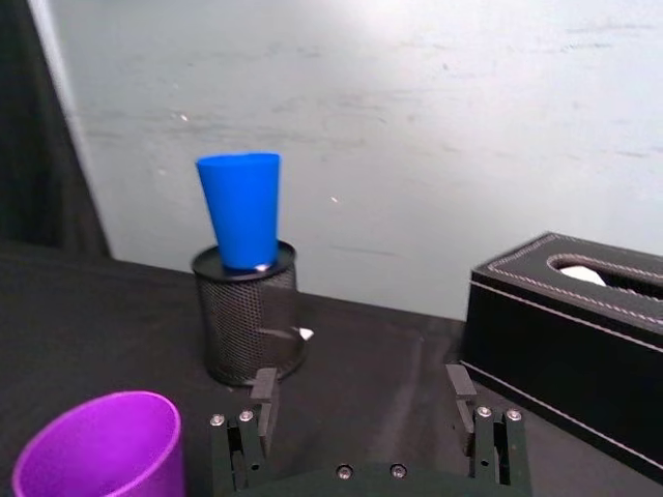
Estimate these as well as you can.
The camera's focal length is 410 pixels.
**Find the depth of the point at (390,400). (in inches) Return JSON.**
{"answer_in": 12.3}

**Looking at this photo, would you say the point at (107,214) is nearer to the camera than the point at (616,191)? Return JSON.**
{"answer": false}

**Need the farther of the point at (594,209) and the point at (93,322) from the camera. Return JSON.**
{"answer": "point at (594,209)"}

**The point at (629,244) — depth? (in inches) Return JSON.**
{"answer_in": 22.0}

**Estimate the camera's range to the point at (438,26). (in inches) Return JSON.**
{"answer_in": 22.2}

